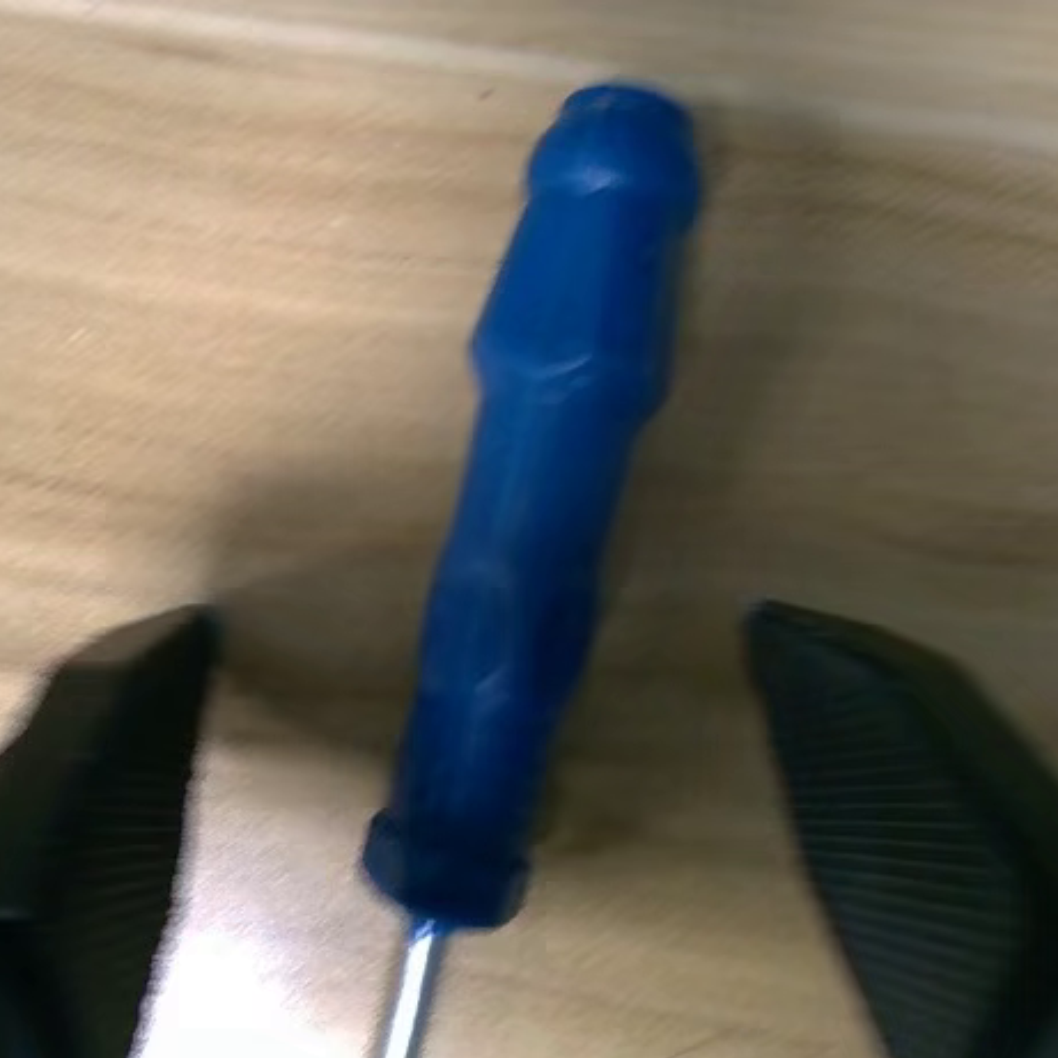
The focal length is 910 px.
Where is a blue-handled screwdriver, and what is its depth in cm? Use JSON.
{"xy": [574, 331], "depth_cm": 8.7}
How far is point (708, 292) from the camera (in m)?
0.102
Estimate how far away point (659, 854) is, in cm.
10.1
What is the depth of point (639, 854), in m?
0.101
